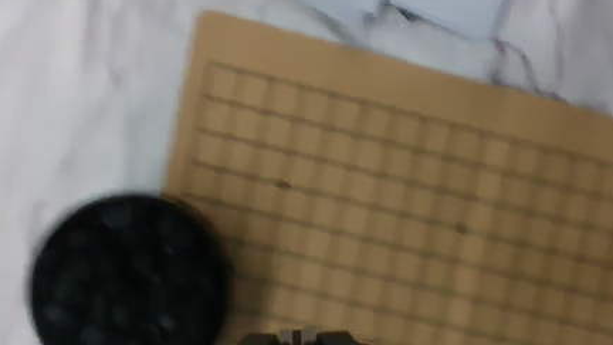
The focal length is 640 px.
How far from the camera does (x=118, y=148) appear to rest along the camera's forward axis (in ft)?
1.479

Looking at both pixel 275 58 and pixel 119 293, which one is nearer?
pixel 119 293

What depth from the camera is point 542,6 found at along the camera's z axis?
45.7 cm

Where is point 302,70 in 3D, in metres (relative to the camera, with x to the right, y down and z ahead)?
(-0.003, -0.072, 0.453)

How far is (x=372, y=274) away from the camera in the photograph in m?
0.469

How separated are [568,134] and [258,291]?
0.253 meters

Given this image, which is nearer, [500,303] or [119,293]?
[119,293]

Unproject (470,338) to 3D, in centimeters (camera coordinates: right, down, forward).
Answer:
(12.2, 12.3, 47.7)

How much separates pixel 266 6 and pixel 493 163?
0.199 m

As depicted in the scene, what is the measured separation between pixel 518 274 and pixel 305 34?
0.771 ft

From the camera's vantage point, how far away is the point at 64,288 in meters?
0.417

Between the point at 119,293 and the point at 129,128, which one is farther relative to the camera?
the point at 129,128

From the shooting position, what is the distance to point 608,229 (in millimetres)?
477

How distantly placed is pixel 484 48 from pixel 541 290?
183mm

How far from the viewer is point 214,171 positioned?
0.457 metres

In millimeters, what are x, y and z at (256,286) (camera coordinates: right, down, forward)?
(-36, 82, 465)

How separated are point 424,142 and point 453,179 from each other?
34 mm

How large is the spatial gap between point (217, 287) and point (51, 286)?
0.106 meters

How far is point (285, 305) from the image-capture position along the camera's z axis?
0.467 meters

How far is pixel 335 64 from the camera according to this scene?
453mm

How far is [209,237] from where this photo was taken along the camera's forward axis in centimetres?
42.0
